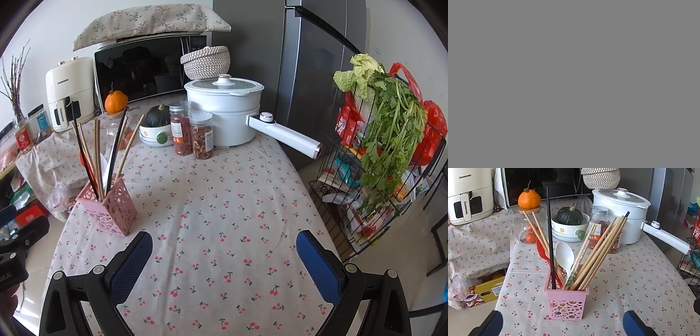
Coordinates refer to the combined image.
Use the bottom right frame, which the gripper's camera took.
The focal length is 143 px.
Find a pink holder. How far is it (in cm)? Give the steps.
Pixel: (565, 303)
Edges: (547, 295), (584, 305)
Span in the image = sqrt((584 - 547)^2 + (305 - 295)^2) = 38 px
Actual span ≈ 7.1 cm
Distance = focal length * actual span / span in the image = 143 * 7.1 / 38 = 26.7 cm
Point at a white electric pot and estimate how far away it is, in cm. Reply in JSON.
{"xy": [622, 211], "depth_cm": 41.4}
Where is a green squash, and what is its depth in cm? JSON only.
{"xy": [570, 222], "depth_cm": 49.0}
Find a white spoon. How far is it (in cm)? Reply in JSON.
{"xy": [565, 259], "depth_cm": 27.4}
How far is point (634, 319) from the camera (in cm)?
8.9
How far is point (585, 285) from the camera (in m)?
0.237
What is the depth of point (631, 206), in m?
0.391
